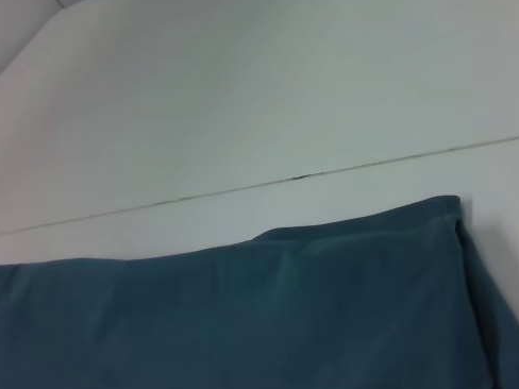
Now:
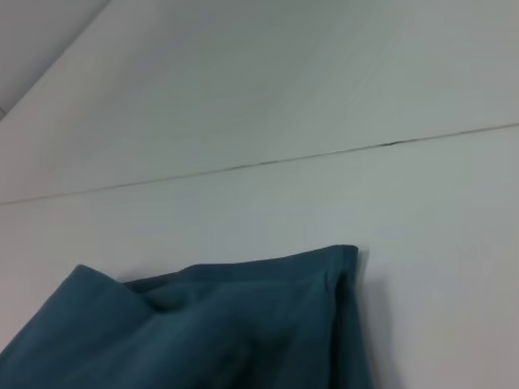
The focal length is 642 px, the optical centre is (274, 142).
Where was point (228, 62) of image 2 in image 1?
[151, 96]
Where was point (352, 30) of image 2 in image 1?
[267, 64]
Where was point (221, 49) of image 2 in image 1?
[145, 83]
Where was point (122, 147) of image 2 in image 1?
[47, 185]
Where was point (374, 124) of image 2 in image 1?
[285, 158]
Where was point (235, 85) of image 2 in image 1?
[158, 120]
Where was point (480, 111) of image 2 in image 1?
[377, 144]
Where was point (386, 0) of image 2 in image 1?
[298, 35]
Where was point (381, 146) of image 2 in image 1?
[290, 179]
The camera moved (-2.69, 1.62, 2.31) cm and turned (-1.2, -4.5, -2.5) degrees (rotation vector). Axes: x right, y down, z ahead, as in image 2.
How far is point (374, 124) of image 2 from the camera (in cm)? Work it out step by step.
Match in image 1: (285, 158)
Lens distortion: small
Without the rotation = (285, 158) rotated by (1.2, 4.5, 2.5) degrees = (335, 146)
Parallax in x = 335 − 374 = -39 px
Pixels from centre = 335 − 274 = 61 px
Depth = (focal length × move right − pixels from centre × move ahead) ÷ parallax = (642 × (-2.69) − 61 × 2.31) ÷ (-39) = (-1726.98 − 140.91) ÷ (-39) = -1867.89 ÷ (-39) = 47.9 cm
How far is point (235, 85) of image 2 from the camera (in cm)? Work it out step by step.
Match in image 1: (158, 120)
Lens distortion: small
Without the rotation = (158, 120) rotated by (1.2, 4.5, 2.5) degrees = (211, 103)
Parallax in x = 211 − 235 = -24 px
Pixels from centre = 211 − 274 = -63 px
Depth = (focal length × move right − pixels from centre × move ahead) ÷ parallax = (642 × (-2.69) − (-63) × 2.31) ÷ (-24) = (-1726.98 − (-145.53)) ÷ (-24) = -1581.45 ÷ (-24) = 65.9 cm
